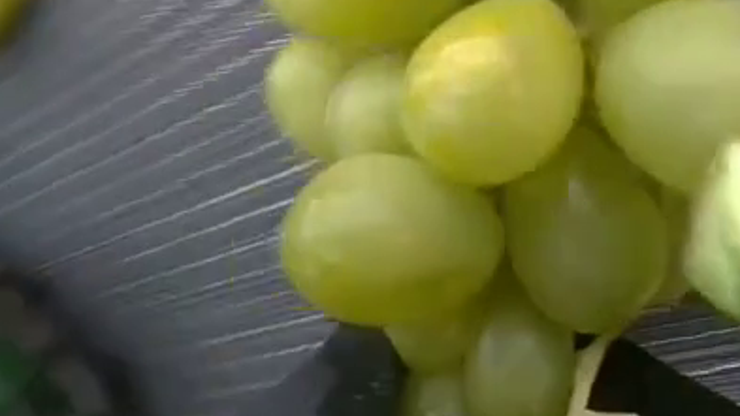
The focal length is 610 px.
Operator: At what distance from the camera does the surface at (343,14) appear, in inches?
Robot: It's roughly 3.0 inches from the lens.
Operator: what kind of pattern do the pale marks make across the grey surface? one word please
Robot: streaks
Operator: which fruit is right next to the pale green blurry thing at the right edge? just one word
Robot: grapes
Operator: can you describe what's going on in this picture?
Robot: a bunch of plump green grapes fills much of the view, seen from up close. behind it is a grey surface with pale lines, plus some black shapes near the bottom. there's also a dark, blurry area with a bit of green in the lower left corner.
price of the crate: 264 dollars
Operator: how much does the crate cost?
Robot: the crate costs 264 dollars.
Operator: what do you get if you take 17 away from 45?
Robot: it's 28
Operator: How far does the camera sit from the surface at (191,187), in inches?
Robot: I'd say 6.4 inches.
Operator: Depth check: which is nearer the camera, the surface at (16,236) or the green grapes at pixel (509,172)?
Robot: The green grapes at pixel (509,172) is nearer.
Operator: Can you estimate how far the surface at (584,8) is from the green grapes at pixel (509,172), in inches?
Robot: Close to 0.9 inches.
